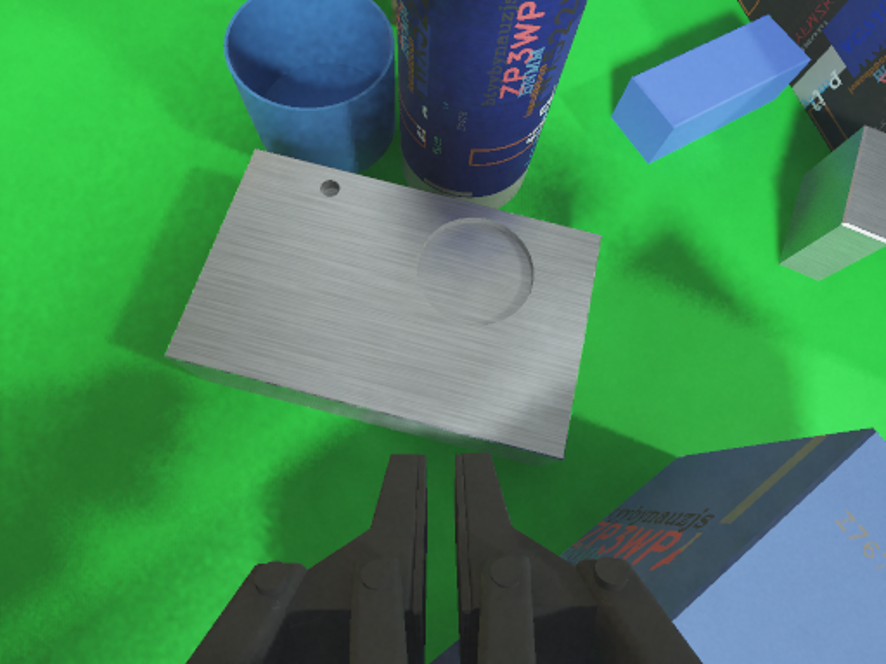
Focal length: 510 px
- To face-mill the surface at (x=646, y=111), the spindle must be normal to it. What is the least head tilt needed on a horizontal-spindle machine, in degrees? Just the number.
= 1
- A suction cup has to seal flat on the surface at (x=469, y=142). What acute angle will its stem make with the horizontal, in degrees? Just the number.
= 0
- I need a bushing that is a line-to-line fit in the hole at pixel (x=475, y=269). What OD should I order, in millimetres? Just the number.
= 42
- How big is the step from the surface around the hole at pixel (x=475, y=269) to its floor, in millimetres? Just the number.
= 4
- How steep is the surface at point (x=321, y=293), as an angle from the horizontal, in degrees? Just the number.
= 0
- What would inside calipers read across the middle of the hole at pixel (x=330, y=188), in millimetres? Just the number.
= 7
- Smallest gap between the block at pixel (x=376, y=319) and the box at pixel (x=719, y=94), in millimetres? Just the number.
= 71
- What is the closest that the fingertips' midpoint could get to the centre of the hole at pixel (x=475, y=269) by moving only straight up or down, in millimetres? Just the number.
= 76
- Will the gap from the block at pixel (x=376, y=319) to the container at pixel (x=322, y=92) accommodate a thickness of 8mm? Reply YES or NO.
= YES
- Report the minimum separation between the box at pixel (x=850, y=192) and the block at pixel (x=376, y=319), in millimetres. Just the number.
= 95
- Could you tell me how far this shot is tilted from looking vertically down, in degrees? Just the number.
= 18
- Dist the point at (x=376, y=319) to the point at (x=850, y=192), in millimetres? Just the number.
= 192
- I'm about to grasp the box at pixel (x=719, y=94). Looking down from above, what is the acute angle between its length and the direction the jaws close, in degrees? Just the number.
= 30
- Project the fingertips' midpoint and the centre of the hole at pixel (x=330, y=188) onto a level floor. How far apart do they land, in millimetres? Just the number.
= 112
